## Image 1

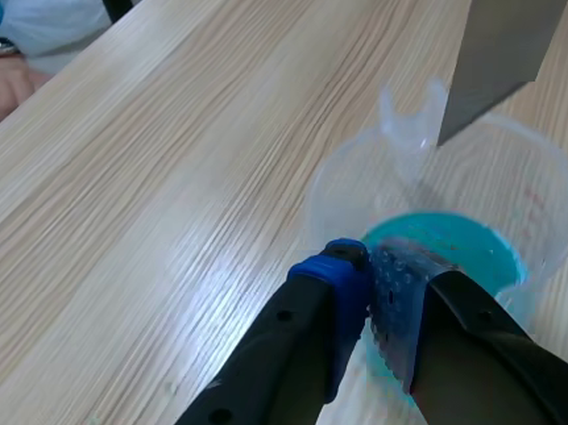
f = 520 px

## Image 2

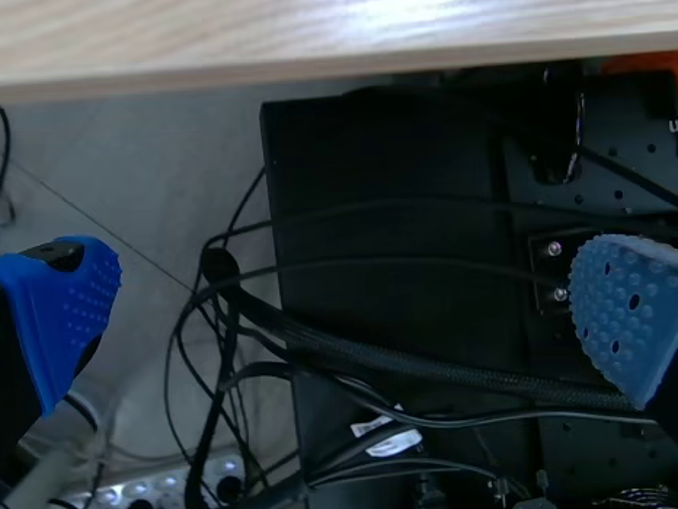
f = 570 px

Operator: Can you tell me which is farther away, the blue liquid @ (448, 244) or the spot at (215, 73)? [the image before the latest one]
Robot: The spot at (215, 73).
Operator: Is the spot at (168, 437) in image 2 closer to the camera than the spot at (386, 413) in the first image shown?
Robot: No.
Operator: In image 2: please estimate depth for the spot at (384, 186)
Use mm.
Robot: Roughly 374 mm.
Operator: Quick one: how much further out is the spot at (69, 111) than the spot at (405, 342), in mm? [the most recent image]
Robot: Roughly 415 mm.
